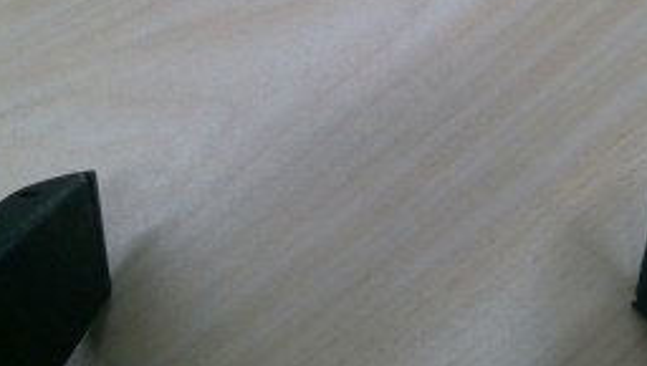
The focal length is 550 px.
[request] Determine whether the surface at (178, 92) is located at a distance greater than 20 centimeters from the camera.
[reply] no
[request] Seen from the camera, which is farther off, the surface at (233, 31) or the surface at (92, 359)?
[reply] the surface at (233, 31)
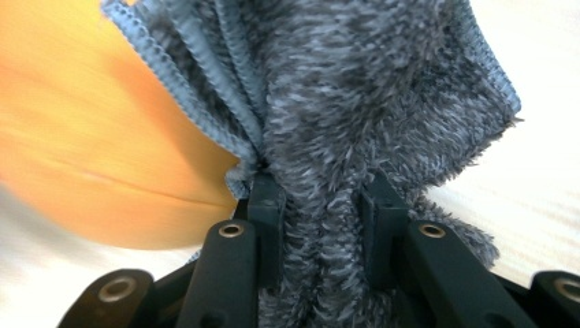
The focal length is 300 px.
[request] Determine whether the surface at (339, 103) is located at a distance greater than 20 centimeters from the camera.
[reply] no
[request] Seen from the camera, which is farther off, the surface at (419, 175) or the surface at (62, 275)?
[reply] the surface at (62, 275)
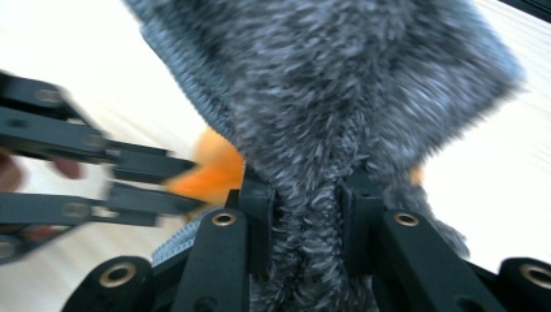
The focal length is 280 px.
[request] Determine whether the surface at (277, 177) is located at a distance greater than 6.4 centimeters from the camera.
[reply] yes
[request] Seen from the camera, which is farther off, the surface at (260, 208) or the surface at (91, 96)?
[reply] the surface at (91, 96)
